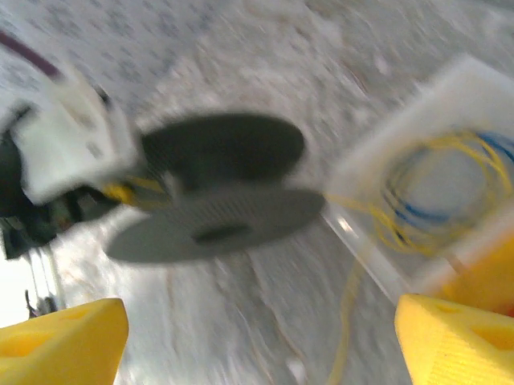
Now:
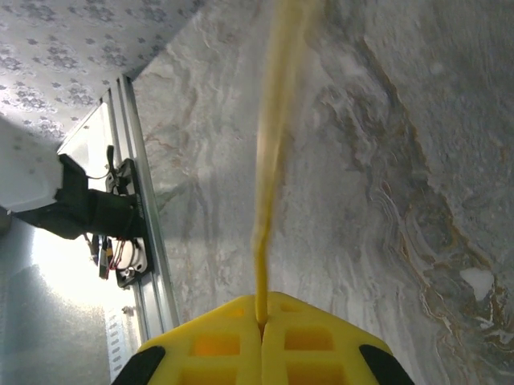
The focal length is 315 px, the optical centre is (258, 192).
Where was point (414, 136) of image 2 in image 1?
[251, 265]
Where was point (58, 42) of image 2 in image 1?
out of view
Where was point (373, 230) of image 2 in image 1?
[234, 341]
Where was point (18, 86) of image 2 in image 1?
out of view
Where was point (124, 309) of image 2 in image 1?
out of view
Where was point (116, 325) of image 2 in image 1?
out of view
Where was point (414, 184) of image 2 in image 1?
[254, 301]
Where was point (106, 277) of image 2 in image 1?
out of view
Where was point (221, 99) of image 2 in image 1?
hidden
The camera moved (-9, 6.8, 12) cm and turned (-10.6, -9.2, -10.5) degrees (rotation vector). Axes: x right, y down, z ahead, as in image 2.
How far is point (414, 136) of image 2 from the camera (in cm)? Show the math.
In image 1: (251, 265)
Lens distortion: small
With the camera's turn undone = (251, 265) rotated by (10.6, 9.2, 10.5) degrees = (294, 208)
Disparity in x = 294 - 414 = -120 px
Pixels from centre = 294 - 258 = 36 px
Depth = (focal length · move right - pixels from centre · move ahead) / disparity = (315 · (-9) - 36 · 12) / (-120) = (-2835 - 432) / (-120) = -3267 / (-120) = 27.2 cm
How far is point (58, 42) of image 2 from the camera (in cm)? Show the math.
In image 1: out of view, so can't triangulate
Depth by eye ≈ 53.6 cm
